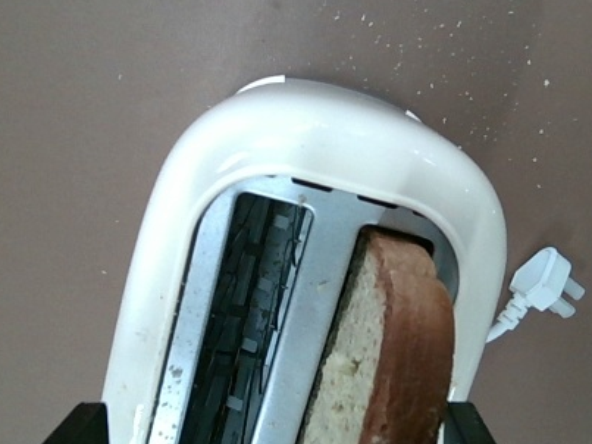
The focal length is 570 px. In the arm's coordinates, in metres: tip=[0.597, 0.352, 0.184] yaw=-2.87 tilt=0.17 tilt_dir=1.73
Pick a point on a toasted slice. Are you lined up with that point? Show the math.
Toasted slice: pixel (382, 388)
Where the gripper would land: (286, 354)
Error right in the picture ≈ 0.028 m
Error up in the picture ≈ 0.023 m (measured in the arm's xy plane; from this camera angle, the point appears below the landing spot)
Picture right, in the arm's axes = (cos(yaw), sin(yaw)) = (cos(-2.87), sin(-2.87)) = (-0.963, -0.268)
Picture up, in the arm's axes = (-sin(yaw), cos(yaw)) = (0.268, -0.963)
Move = error right * picture right + error up * picture up = 0.028 * (-0.963, -0.268) + 0.023 * (0.268, -0.963) = (-0.021, -0.030) m
Target = tip + move = (0.597, 0.352) + (-0.021, -0.030) = (0.576, 0.322) m
Distance to move = sqrt((-0.021)^2 + (-0.030)^2) = 0.037 m
Lined up (within 0.02 m)? 0.037 >= 0.02, so no
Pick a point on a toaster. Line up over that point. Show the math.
Toaster: pixel (268, 193)
Where the gripper would land: (286, 354)
Error right in the picture ≈ -0.004 m
Error up in the picture ≈ 0.058 m
Picture right, in the arm's axes = (cos(yaw), sin(yaw)) = (cos(-2.87), sin(-2.87)) = (-0.963, -0.268)
Picture up, in the arm's axes = (-sin(yaw), cos(yaw)) = (0.268, -0.963)
Move = error right * picture right + error up * picture up = -0.004 * (-0.963, -0.268) + 0.058 * (0.268, -0.963) = (0.019, -0.055) m
Target = tip + move = (0.597, 0.352) + (0.019, -0.055) = (0.616, 0.297) m
Distance to move = sqrt(0.019^2 + (-0.055)^2) = 0.058 m
Lined up already (within 0.02 m)? 0.058 >= 0.02, so no
